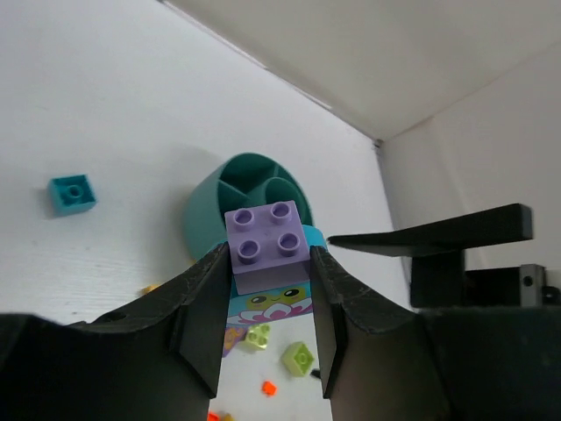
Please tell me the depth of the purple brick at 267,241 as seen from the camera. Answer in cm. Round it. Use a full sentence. Along the camera's viewing axis, the purple brick at 267,241 is 14 cm out.
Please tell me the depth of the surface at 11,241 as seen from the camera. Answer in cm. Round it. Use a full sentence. Along the camera's viewing axis, the surface at 11,241 is 30 cm out.
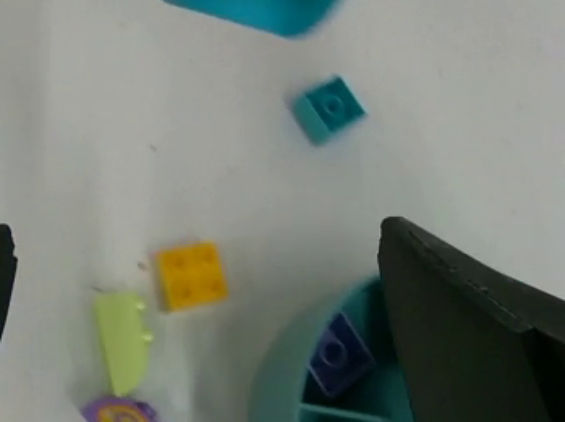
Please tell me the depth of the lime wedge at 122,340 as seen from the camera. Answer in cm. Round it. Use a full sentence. Along the camera's viewing axis, the lime wedge at 122,340 is 31 cm out.
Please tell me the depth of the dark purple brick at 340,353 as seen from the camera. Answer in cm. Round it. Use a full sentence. Along the camera's viewing axis, the dark purple brick at 340,353 is 33 cm out.
